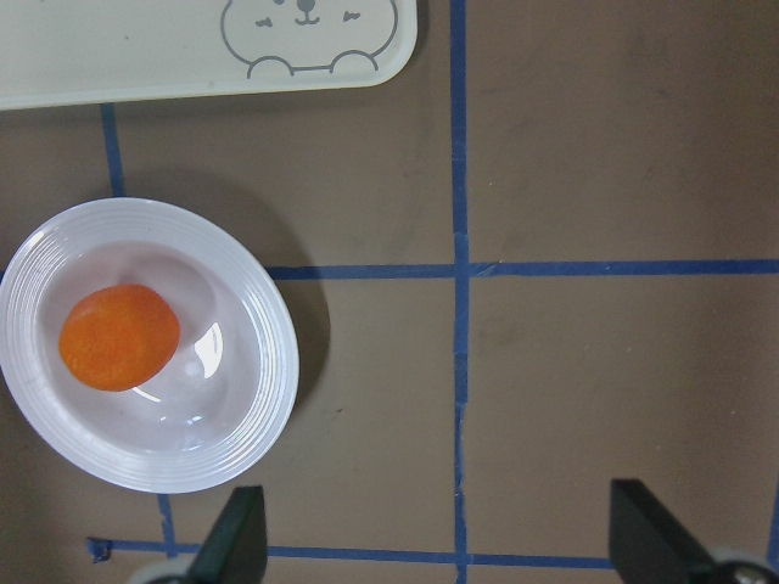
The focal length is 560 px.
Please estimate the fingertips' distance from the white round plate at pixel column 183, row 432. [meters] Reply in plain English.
The distance from the fingertips to the white round plate at pixel column 183, row 432 is 0.329 meters.

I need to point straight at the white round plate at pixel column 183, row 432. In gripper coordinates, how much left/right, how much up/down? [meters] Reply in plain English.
To line the gripper up with the white round plate at pixel column 183, row 432 in its own frame, it should move 0.174 meters to the left and 0.075 meters down.

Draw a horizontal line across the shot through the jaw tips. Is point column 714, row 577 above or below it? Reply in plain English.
In the shot, point column 714, row 577 is below the jaw tips.

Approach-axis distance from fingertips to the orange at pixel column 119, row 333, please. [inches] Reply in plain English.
Projected onto the approach axis, the distance from the fingertips to the orange at pixel column 119, row 333 comes to 8.1 inches.

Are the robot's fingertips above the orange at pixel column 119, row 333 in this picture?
No.

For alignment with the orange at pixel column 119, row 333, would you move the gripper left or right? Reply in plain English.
To grasp the orange at pixel column 119, row 333, the jaws have to slide left.

